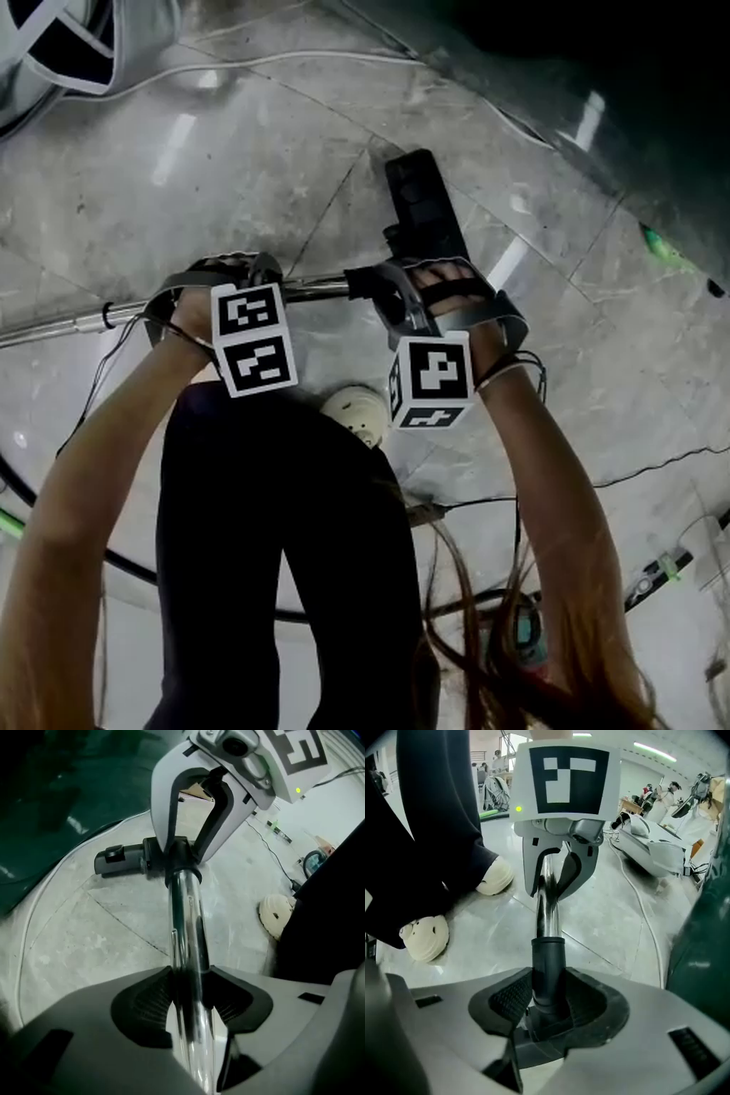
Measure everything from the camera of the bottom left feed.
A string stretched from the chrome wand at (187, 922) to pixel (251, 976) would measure 7 cm.
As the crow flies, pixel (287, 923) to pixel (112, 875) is 38 cm.
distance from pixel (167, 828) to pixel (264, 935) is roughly 27 cm
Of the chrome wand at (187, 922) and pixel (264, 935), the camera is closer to the chrome wand at (187, 922).
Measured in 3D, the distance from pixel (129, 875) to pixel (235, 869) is 29 cm.
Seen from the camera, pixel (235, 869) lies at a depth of 29 cm.
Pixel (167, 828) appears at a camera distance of 8 cm.
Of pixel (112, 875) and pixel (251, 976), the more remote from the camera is pixel (112, 875).
